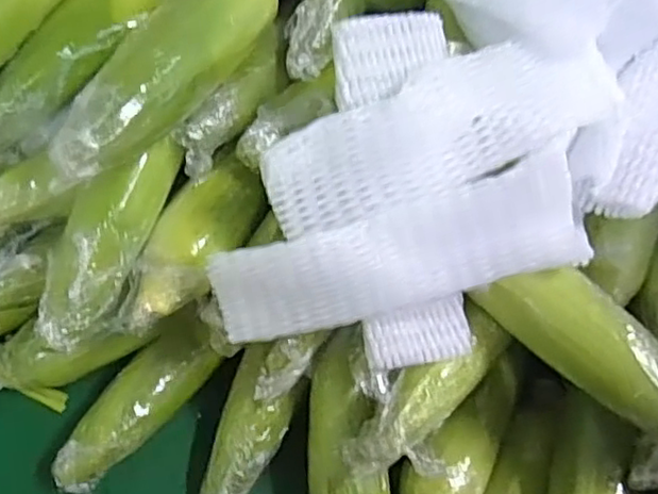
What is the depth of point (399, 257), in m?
0.401
